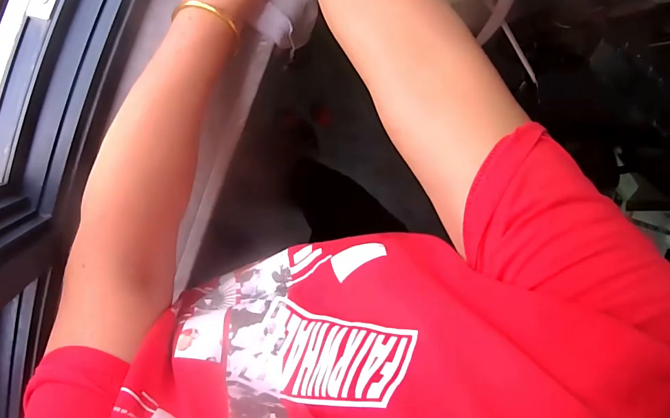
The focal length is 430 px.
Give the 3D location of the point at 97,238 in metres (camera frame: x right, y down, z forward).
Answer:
(-0.147, 0.021, 0.237)

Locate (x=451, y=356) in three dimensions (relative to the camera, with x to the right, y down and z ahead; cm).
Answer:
(5.5, 6.7, 18.2)

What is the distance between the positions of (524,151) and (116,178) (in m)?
0.248

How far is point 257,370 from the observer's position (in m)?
0.236

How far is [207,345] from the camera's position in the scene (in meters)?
0.238

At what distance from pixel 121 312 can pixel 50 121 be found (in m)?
0.207

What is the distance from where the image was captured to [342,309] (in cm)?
24.7

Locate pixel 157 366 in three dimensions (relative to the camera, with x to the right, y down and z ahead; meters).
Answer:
(-0.095, 0.091, 0.213)

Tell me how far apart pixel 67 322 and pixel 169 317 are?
0.067 m

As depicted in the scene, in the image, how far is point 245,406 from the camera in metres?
0.199

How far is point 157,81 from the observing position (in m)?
0.281

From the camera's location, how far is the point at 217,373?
8.72 inches

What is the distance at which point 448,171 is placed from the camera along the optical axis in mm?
261

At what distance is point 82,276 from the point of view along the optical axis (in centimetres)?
22.8

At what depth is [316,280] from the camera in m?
0.276
